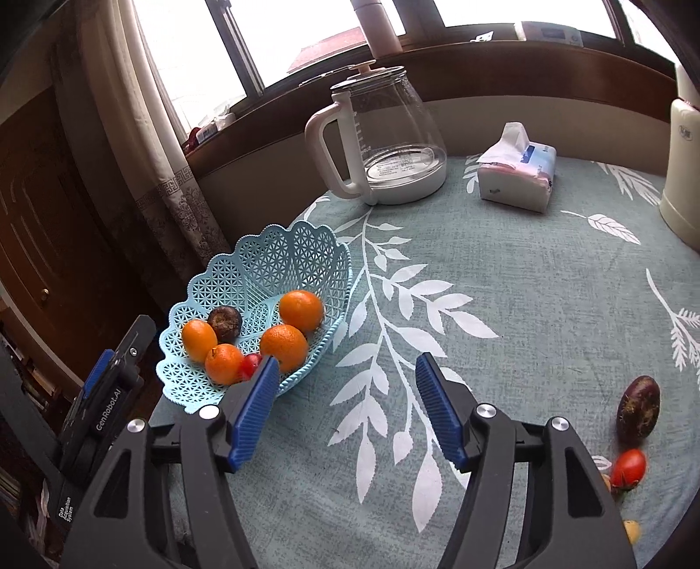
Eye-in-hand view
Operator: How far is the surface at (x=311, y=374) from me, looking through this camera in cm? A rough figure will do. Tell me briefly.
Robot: Its depth is about 22 centimeters.
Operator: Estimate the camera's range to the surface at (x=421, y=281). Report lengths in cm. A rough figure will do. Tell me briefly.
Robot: The depth is 24 centimeters.
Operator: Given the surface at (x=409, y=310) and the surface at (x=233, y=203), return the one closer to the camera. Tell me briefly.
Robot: The closer one is the surface at (x=409, y=310).
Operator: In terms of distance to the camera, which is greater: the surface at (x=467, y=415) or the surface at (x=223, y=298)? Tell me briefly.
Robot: the surface at (x=223, y=298)
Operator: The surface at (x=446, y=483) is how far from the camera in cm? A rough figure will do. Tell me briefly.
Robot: Its depth is about 12 centimeters.
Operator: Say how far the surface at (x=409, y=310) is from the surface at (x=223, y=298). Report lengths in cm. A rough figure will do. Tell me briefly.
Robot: The distance is about 21 centimeters.
